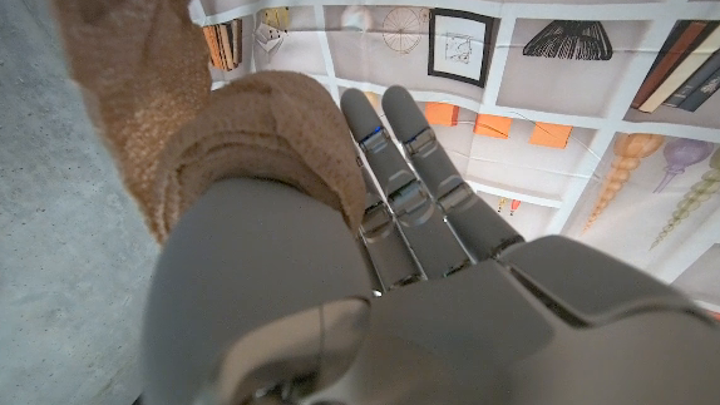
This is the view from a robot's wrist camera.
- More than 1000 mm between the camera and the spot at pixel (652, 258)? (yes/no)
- No
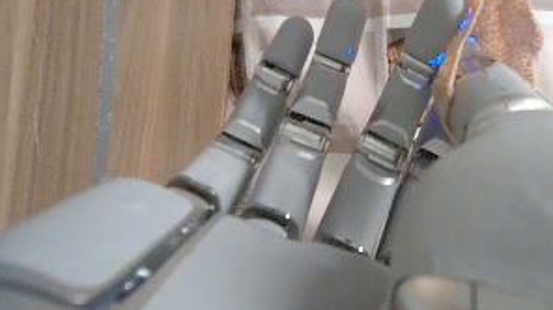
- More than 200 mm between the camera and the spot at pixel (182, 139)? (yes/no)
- Yes
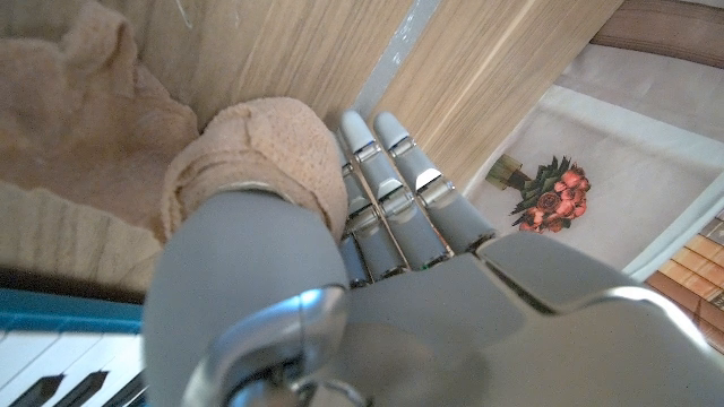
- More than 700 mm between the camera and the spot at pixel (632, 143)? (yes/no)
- No
